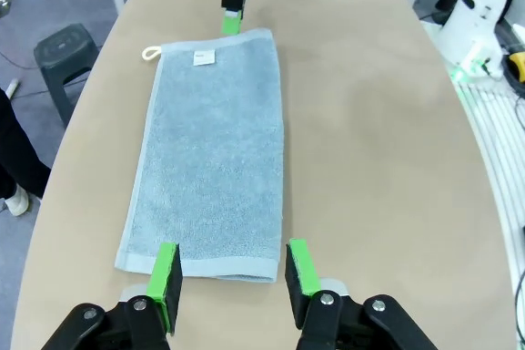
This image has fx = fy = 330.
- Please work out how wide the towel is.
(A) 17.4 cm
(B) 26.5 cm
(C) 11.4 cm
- A
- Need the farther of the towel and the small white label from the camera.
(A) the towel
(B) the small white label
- B
